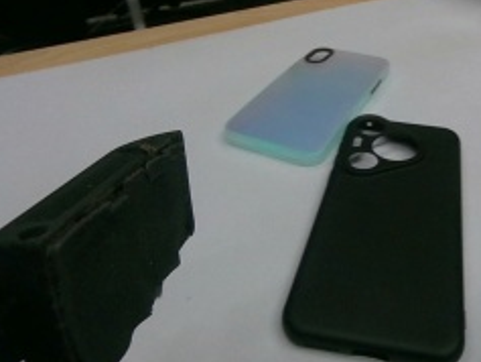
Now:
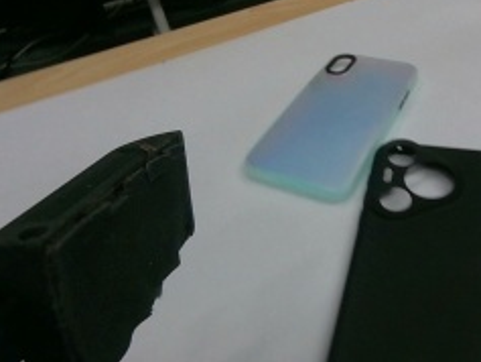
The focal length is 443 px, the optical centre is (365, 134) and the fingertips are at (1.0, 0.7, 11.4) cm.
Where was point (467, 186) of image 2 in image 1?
[429, 152]
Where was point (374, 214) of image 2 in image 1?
[342, 171]
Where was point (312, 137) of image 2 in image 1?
[289, 110]
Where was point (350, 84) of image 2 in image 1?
[326, 71]
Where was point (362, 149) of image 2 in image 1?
[335, 121]
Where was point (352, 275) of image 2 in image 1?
[318, 220]
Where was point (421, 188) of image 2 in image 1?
[387, 155]
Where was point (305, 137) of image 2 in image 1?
[283, 109]
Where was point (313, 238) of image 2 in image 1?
[286, 195]
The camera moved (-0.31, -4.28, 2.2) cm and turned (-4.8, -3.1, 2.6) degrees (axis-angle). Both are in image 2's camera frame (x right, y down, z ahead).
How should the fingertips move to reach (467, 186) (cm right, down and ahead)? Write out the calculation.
Same point in image 1: (429, 152)
Lens distortion: small
Without the rotation = (429, 152) rotated by (4.8, 3.1, -2.6) degrees = (454, 111)
Disparity in y = 111 - 186 = -75 px
Pixels from centre = 111 - 134 = -23 px
Depth = (focal length * move down - pixels from centre * move ahead) / disparity = (443 * (-4.28) - (-23) * 2.2) / (-75) = (-1896.04 - (-50.6)) / (-75) = -1845.44 / (-75) = 24.6 cm
Right of the camera = (x - centre x) * depth / focal length = (467 - 365) * 24.6 / 443 = 5.7 cm
Down from the camera = (y - centre y) * depth / focal length = (186 - 134) * 24.6 / 443 = 2.9 cm
From the fingertips = (right, down, depth) - fingertips = (5.7, 2.9, 24.6) - (1.0, 0.7, 11.4) = (4.7, 2.2, 13.2) cm
If I closed now, would that point be between the fingertips? no
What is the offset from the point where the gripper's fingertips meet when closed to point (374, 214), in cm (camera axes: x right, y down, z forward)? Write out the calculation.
Same point in image 1: (342, 171)
Lens distortion: small
Without the rotation = (342, 171) rotated by (4.8, 3.1, -2.6) degrees = (367, 134)
Disparity in y = 134 - 214 = -80 px
Pixels from centre = 134 - 134 = 0 px
Depth = (focal length * move down - pixels from centre * move ahead) / disparity = (443 * (-4.28) - 0 * 2.2) / (-80) = (-1896.04 - 0) / (-80) = -1896.04 / (-80) = 23.7 cm
Right of the camera = (x - centre x) * depth / focal length = (374 - 365) * 23.7 / 443 = 0.5 cm
Down from the camera = (y - centre y) * depth / focal length = (214 - 134) * 23.7 / 443 = 4.3 cm
From the fingertips = (right, down, depth) - fingertips = (0.5, 4.3, 23.7) - (1.0, 0.7, 11.4) = (-0.5, 3.6, 12.3) cm
If I closed now, would that point be between the fingertips? no
